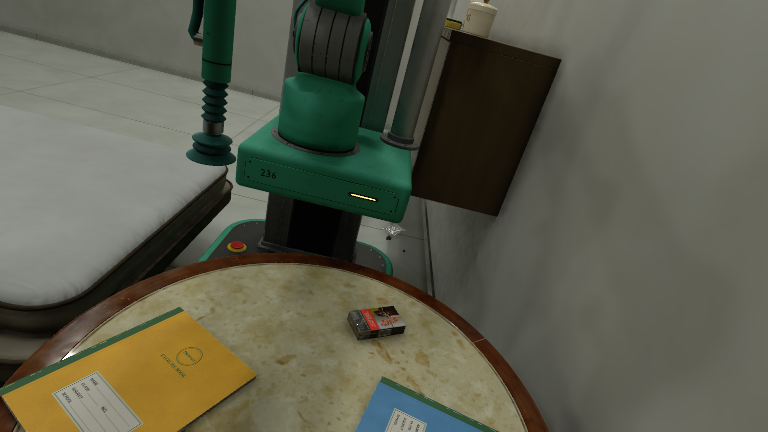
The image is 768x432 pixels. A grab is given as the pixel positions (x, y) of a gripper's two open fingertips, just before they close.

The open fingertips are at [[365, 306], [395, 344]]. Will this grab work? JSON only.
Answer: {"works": true}

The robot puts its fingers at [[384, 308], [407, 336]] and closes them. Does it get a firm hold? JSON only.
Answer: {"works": true}

